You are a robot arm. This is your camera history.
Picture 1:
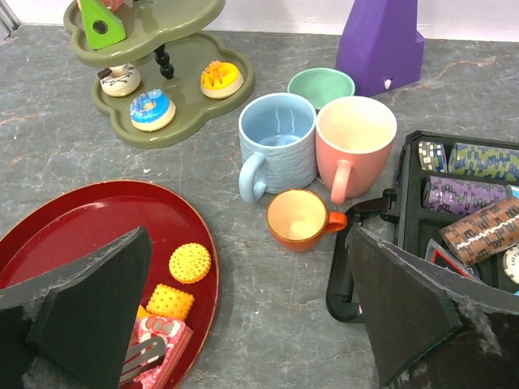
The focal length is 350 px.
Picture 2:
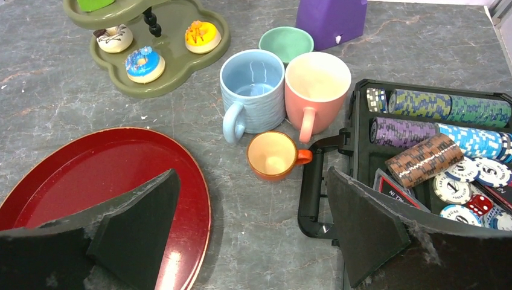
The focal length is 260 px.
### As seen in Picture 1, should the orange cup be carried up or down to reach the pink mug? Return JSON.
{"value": "up"}

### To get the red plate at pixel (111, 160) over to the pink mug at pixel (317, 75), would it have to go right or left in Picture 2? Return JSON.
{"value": "right"}

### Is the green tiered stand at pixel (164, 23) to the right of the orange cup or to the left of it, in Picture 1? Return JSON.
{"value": "left"}

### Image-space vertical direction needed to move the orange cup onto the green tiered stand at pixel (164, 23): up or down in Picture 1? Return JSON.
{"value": "up"}

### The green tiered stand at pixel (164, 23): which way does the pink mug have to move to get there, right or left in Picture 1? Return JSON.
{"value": "left"}

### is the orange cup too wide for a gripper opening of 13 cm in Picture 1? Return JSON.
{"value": false}

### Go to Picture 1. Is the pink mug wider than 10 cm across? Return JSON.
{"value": false}

